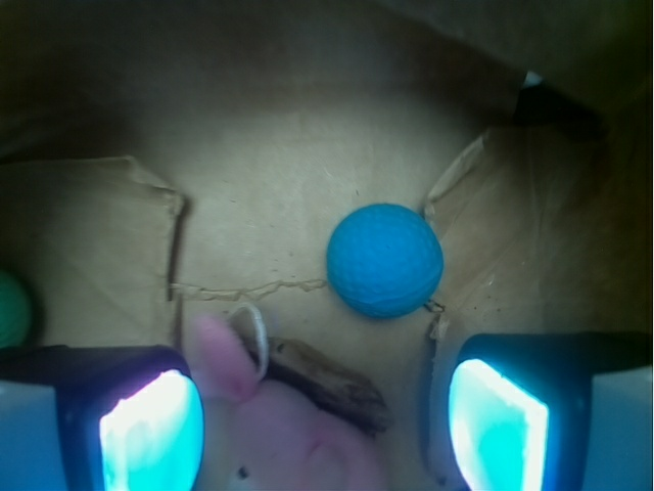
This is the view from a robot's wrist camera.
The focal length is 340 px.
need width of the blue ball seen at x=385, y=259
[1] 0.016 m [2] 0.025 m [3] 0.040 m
[3]
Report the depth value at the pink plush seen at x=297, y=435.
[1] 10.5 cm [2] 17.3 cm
[1]
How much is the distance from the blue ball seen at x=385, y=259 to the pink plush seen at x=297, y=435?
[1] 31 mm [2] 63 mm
[2]
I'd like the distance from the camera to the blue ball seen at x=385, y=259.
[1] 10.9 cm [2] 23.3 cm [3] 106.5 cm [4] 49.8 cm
[1]
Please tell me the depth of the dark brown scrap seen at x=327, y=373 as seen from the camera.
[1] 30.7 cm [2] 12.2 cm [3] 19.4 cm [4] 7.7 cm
[2]
